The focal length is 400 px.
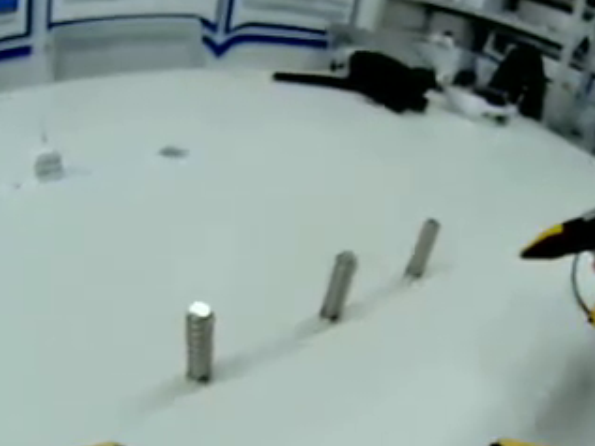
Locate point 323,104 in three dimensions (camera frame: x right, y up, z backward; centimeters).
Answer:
(5.7, 26.5, -85.4)

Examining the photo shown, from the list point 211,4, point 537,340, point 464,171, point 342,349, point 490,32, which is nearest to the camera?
point 342,349

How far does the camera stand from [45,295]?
0.841 feet

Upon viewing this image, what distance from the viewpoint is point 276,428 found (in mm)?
205

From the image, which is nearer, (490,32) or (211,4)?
(211,4)

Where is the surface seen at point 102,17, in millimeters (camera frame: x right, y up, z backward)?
(-986, 1076, -1669)

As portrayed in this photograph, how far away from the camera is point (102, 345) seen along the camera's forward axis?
0.231 m

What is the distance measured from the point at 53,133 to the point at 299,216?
41.5cm

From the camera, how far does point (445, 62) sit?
2356mm

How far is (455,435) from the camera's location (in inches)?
8.38

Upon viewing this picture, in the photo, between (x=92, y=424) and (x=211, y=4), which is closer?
(x=92, y=424)

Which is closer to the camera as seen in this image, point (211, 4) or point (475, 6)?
point (211, 4)

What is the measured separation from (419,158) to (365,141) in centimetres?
9.8

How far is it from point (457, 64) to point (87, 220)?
2.582 m

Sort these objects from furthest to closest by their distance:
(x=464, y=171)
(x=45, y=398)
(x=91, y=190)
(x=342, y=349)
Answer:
(x=464, y=171), (x=91, y=190), (x=342, y=349), (x=45, y=398)

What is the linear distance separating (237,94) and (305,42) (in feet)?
6.204

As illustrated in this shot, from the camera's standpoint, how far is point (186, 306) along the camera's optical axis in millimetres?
277

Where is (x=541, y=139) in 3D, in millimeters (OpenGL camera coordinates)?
(842, 311, -1180)

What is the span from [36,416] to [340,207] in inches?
14.25

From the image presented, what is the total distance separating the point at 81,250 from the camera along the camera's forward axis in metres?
0.308

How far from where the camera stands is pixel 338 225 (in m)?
0.411

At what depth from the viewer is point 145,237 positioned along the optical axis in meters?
0.340

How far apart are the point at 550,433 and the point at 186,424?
25.2 cm
